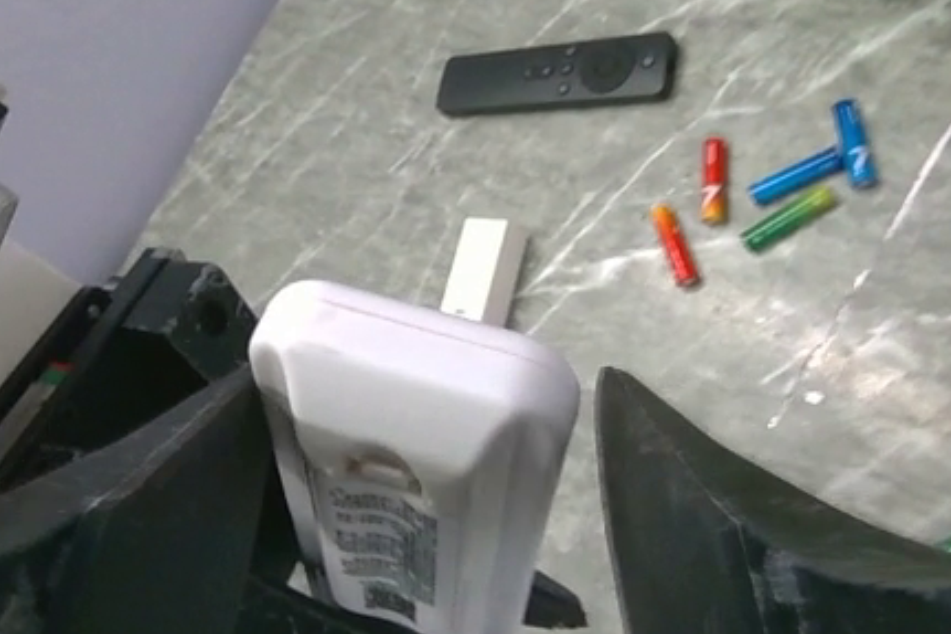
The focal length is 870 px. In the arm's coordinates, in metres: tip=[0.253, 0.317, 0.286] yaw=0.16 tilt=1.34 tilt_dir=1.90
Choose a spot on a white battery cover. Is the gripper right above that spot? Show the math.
White battery cover: pixel (486, 272)
Spot straight below the gripper: (832, 545)
Error right in the picture ≈ -0.147 m
Error up in the picture ≈ 0.146 m
Picture right, in the arm's axes = (cos(yaw), sin(yaw)) = (cos(0.16), sin(0.16)) = (0.987, 0.159)
Picture up, in the arm's axes = (-sin(yaw), cos(yaw)) = (-0.159, 0.987)
Move = error right × picture right + error up × picture up = -0.147 × (0.987, 0.159) + 0.146 × (-0.159, 0.987) = (-0.168, 0.121) m
Goal = tip + move = (0.253, 0.317) + (-0.168, 0.121) = (0.085, 0.438) m
Length of the move = √((-0.168)² + 0.121²) = 0.207 m
Lined up (within 0.02 m)? 0.207 ≥ 0.02, so no
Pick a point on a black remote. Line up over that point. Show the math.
Black remote: pixel (557, 74)
Spot straight below the gripper: (832, 545)
Error right in the picture ≈ -0.104 m
Error up in the picture ≈ 0.264 m
Picture right, in the arm's axes = (cos(yaw), sin(yaw)) = (cos(0.16), sin(0.16)) = (0.987, 0.159)
Picture up, in the arm's axes = (-sin(yaw), cos(yaw)) = (-0.159, 0.987)
Move = error right × picture right + error up × picture up = -0.104 × (0.987, 0.159) + 0.264 × (-0.159, 0.987) = (-0.145, 0.244) m
Goal = tip + move = (0.253, 0.317) + (-0.145, 0.244) = (0.108, 0.561) m
Length of the move = √((-0.145)² + 0.244²) = 0.284 m
Lined up already (within 0.02 m)? 0.284 ≥ 0.02, so no
